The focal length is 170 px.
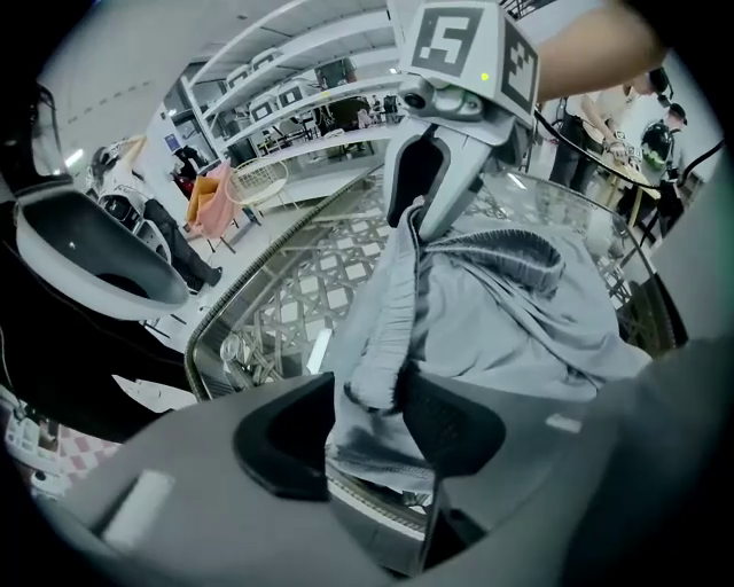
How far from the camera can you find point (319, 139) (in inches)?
56.82

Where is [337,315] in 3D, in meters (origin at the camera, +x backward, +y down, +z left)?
(-0.170, 0.027, 0.028)

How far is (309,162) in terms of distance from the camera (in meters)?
2.257

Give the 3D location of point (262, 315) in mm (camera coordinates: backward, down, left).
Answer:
(-187, 32, 124)

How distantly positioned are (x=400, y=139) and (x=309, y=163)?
289.8 centimetres

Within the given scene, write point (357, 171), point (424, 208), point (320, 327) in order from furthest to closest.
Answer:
point (357, 171)
point (320, 327)
point (424, 208)

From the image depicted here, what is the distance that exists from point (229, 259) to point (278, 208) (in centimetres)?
100.2

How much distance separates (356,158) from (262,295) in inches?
94.72

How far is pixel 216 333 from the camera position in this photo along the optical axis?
177 millimetres

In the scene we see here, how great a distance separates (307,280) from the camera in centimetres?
20.6

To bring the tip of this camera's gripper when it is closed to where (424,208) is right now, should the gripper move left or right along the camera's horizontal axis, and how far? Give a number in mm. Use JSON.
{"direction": "right", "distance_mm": 42}

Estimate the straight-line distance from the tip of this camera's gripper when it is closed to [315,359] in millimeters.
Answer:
67

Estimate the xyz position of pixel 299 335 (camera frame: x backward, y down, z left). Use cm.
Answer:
(-16.5, 4.7, 6.7)

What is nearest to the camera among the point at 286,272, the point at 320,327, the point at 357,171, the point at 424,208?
the point at 424,208

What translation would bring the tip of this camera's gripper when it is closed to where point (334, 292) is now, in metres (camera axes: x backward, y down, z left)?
(-0.078, -0.050, 0.042)

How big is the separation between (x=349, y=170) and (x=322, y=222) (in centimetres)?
203.5

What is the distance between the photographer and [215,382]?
14.1 cm

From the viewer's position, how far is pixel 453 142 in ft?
0.318

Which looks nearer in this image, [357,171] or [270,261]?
[270,261]

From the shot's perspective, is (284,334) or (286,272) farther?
(286,272)

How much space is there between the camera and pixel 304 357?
15.1cm

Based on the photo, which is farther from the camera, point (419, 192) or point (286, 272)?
point (286, 272)

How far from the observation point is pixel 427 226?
0.448 ft

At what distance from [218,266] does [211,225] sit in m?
0.505

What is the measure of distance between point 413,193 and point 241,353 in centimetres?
25.6

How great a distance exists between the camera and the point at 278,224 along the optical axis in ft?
6.163
